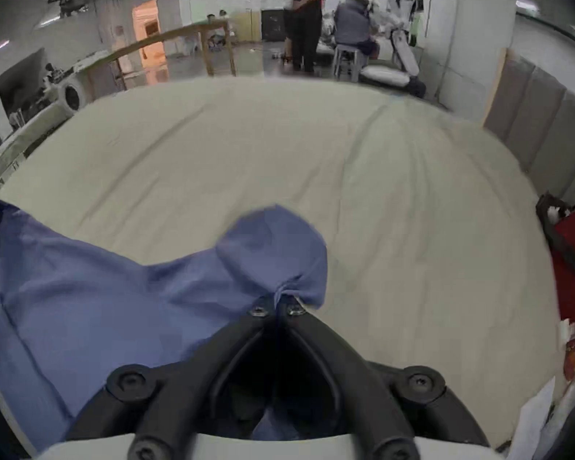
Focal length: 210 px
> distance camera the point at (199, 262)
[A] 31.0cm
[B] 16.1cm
[B] 16.1cm
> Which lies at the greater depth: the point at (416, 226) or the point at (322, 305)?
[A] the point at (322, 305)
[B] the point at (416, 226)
[B] the point at (416, 226)
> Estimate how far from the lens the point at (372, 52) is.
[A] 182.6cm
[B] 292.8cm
[A] 182.6cm
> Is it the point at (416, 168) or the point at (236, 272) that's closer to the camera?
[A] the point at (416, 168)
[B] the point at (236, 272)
[B] the point at (236, 272)
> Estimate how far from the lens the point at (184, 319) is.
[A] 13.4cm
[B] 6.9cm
[A] 13.4cm
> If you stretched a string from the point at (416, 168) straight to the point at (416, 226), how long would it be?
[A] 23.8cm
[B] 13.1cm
[B] 13.1cm
